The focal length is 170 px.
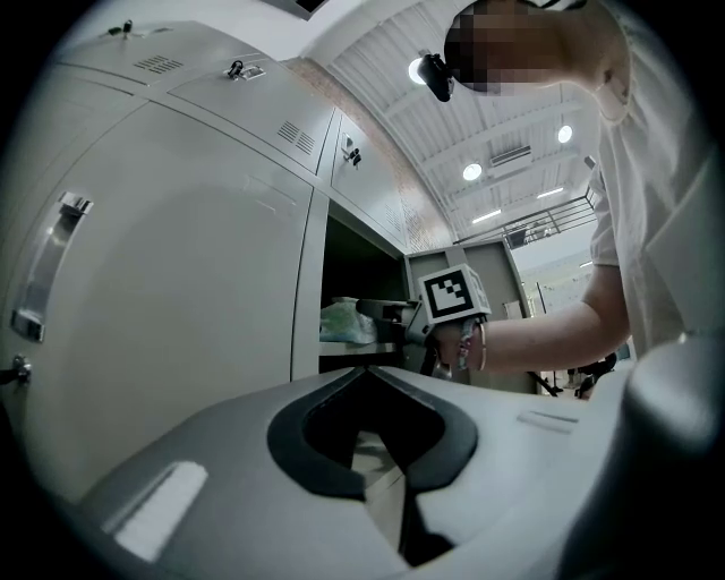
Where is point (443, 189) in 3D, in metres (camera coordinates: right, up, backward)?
(2.450, 3.005, -4.533)

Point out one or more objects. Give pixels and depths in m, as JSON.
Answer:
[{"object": "bag", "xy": [343, 322], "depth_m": 0.310}]

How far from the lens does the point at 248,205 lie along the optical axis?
14.4 centimetres

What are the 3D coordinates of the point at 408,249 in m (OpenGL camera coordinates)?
(0.123, 0.104, -0.452)

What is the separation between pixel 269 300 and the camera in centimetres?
14.2

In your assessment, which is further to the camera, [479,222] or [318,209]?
[479,222]

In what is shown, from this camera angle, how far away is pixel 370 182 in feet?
1.288

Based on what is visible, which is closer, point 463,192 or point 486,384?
point 486,384

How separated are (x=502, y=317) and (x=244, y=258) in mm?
446

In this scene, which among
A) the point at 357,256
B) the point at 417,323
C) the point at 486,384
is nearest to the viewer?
the point at 417,323

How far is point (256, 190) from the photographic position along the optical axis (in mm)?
153

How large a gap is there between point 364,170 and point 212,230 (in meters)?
0.394

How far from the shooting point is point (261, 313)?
13.3 cm

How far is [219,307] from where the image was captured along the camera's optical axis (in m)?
0.107

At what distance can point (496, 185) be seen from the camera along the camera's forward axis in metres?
3.976

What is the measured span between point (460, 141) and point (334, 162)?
519.5cm

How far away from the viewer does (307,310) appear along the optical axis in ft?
0.561

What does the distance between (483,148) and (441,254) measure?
5.517 metres
